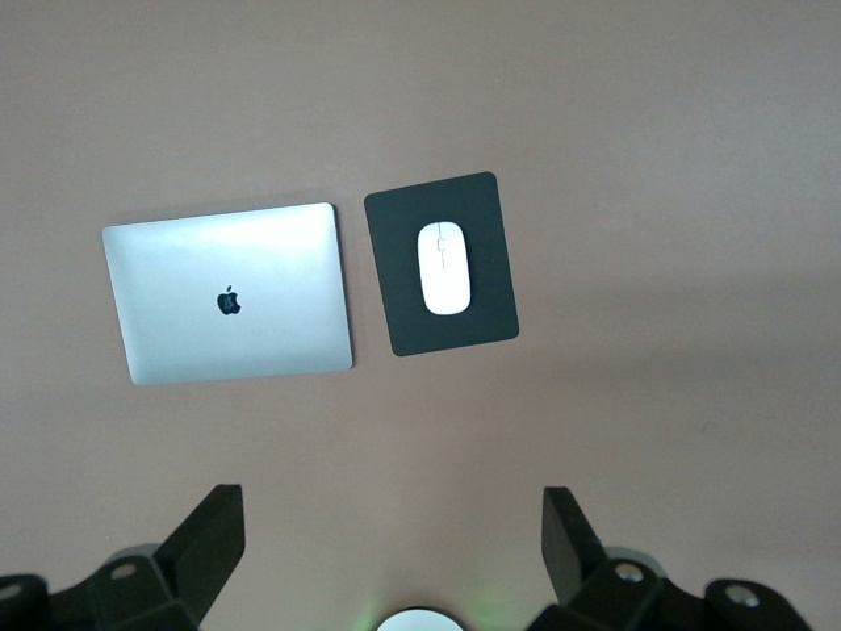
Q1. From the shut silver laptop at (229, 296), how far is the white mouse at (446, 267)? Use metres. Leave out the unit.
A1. 0.28

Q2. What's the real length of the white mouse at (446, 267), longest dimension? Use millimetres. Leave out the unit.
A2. 114

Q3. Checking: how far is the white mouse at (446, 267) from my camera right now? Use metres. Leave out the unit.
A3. 0.62

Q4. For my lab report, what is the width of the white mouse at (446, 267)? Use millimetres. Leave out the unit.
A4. 61

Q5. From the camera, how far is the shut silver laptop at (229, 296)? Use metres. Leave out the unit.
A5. 0.65

